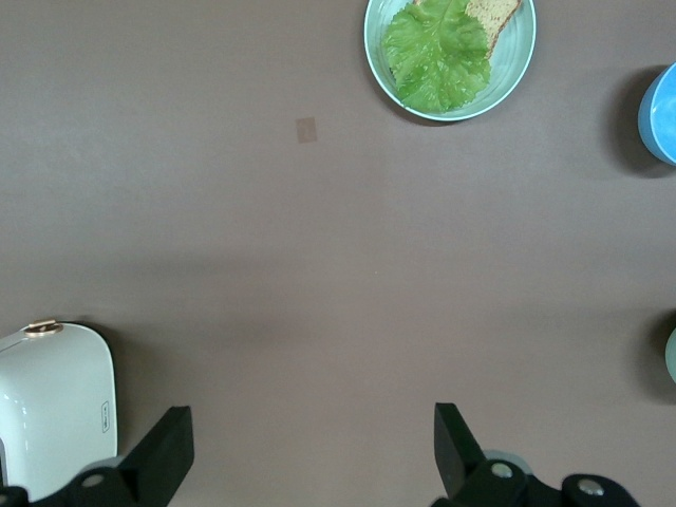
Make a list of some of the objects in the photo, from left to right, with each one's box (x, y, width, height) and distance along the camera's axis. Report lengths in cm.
- white toaster: [0, 320, 117, 182], 45.4 cm
- light green plate: [364, 0, 173, 121], 48.3 cm
- green lettuce leaf: [382, 0, 108, 113], 46.2 cm

